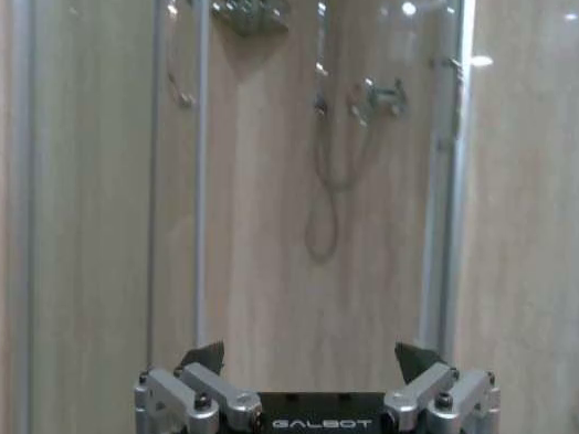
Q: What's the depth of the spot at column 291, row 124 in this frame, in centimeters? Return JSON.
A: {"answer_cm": 144.3}
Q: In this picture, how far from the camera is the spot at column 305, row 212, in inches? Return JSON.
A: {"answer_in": 55.1}
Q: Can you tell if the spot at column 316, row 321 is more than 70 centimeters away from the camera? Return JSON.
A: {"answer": true}
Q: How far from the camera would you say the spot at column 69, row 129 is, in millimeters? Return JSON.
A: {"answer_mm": 773}
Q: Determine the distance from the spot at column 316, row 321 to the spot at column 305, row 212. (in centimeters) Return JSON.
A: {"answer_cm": 31.8}
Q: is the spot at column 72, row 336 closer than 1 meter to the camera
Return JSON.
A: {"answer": true}
